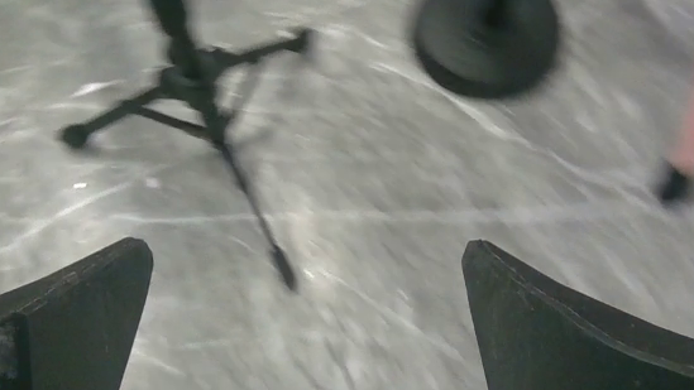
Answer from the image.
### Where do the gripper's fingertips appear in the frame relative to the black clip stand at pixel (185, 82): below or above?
In the frame, the gripper's fingertips are below the black clip stand at pixel (185, 82).

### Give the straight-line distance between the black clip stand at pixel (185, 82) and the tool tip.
About 0.160 m from the black clip stand at pixel (185, 82).

